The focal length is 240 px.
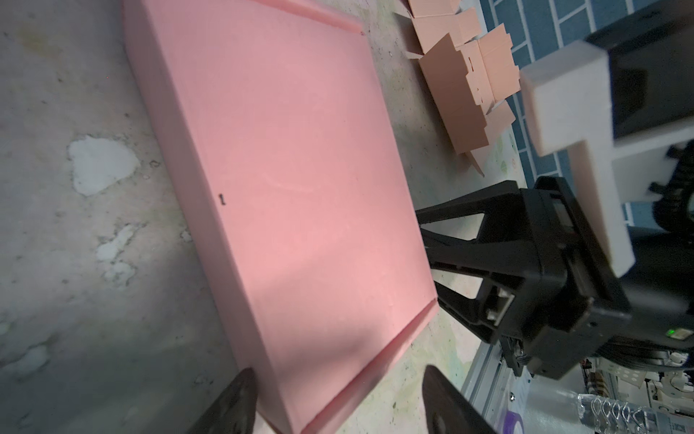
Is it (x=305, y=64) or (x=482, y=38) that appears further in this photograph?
(x=482, y=38)

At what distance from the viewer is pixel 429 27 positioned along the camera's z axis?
0.293 m

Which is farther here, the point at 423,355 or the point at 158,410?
the point at 423,355

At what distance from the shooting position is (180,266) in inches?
3.97

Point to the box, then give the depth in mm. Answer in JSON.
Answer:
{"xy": [293, 180], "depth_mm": 94}

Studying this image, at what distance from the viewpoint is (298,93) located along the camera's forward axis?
10.2cm

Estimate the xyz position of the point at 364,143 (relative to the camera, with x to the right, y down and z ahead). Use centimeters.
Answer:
(1.3, -4.5, 12.5)

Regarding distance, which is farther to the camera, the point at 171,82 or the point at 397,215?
the point at 397,215

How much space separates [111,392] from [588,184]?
0.200 metres

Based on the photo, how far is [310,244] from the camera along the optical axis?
0.094 meters

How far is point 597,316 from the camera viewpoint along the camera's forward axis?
10.0 cm

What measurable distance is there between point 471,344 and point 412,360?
0.112 metres

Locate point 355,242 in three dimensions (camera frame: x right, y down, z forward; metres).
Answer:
(0.008, 0.003, 0.110)

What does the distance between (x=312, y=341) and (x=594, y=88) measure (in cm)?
13.0

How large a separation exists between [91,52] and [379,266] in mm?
140

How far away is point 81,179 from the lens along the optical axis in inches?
3.38

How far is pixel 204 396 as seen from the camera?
100 mm

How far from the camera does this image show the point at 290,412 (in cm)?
7.8
